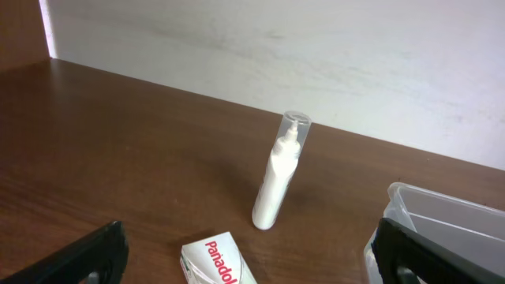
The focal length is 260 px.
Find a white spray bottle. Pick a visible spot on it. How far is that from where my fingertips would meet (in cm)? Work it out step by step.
Where the fingertips would meet: at (251, 233), depth ≈ 9.5 cm
White spray bottle: at (295, 125), depth ≈ 25.7 cm
Ahead = object depth − fingertip depth = 25.7 − 9.5 = 16.2 cm
Right of the fingertips ≈ 4.3 cm
Down from the fingertips ≈ -5.1 cm
Straight-line distance = √(ahead² + right² + down²) = √(16.2² + 4.3² + (-5.1)²) = 17.5 cm
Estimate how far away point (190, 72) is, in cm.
61.6
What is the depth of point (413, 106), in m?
0.585
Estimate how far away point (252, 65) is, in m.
0.590
